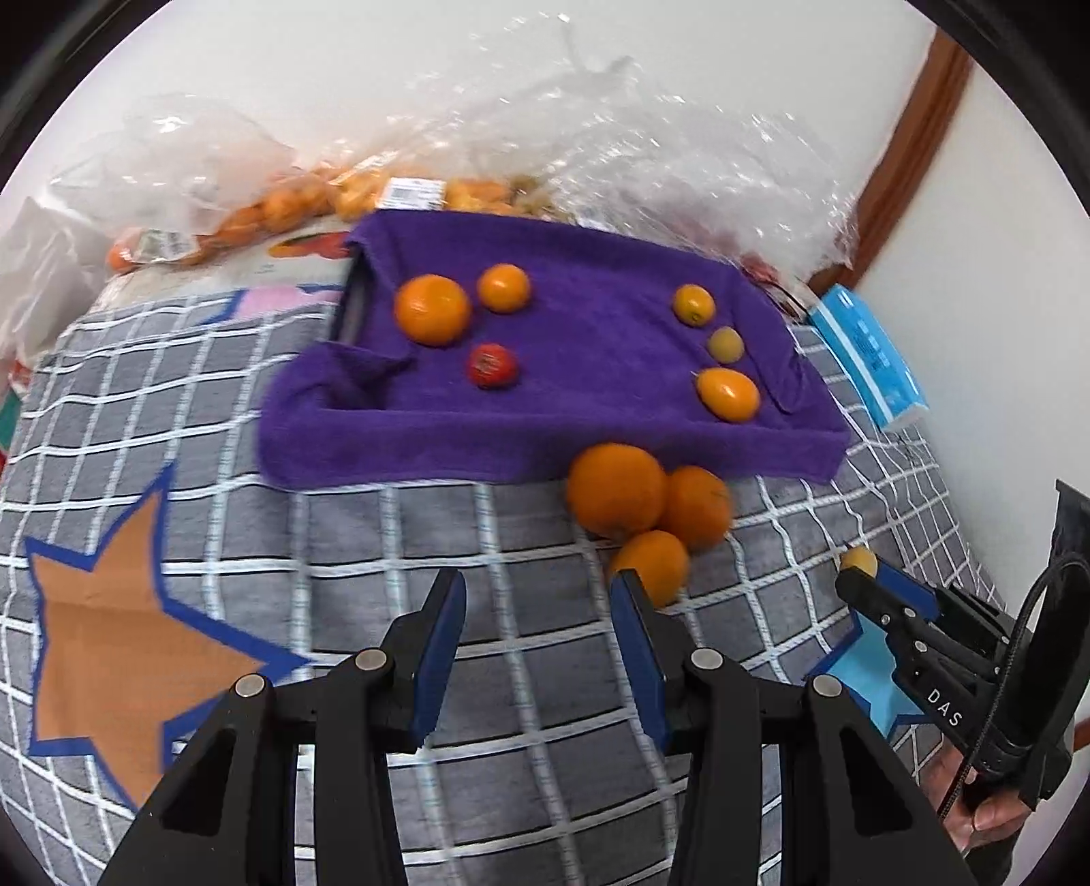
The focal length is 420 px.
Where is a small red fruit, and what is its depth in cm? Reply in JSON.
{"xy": [494, 367], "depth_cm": 20.3}
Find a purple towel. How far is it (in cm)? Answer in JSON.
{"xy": [349, 407], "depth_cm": 16.5}
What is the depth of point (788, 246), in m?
0.399
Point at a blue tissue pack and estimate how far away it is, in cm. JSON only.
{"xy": [894, 401], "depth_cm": 29.4}
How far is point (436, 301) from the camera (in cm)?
20.3
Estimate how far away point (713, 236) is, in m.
0.332
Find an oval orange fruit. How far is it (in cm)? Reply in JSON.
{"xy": [433, 309], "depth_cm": 20.3}
